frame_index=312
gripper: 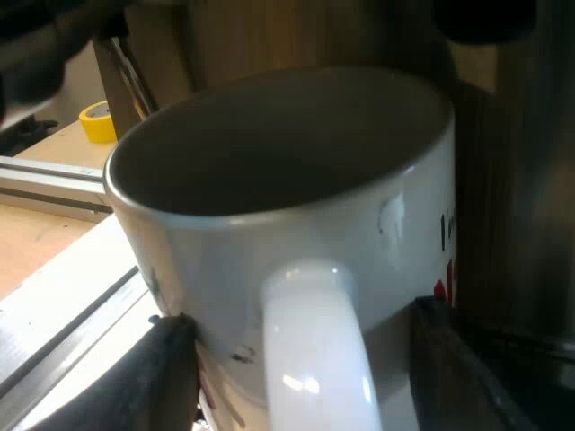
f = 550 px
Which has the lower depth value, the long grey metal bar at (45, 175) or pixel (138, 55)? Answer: pixel (138, 55)
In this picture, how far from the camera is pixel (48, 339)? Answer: 9.4 inches
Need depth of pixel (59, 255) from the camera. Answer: 11.7 inches
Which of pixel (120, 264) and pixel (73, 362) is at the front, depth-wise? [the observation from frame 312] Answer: pixel (73, 362)
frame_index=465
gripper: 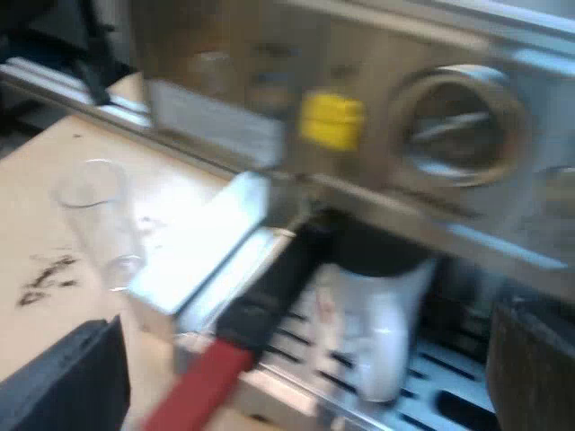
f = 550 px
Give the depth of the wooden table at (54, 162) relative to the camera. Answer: 24.9 inches
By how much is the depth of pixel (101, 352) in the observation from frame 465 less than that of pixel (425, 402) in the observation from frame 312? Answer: 1.0 inches
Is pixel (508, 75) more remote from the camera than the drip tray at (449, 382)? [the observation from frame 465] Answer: no
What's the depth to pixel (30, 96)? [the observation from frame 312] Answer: 3.0 inches
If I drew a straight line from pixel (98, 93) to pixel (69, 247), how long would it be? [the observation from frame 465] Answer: 9.4 inches
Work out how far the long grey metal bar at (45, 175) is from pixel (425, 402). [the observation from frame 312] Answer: 16.9 inches
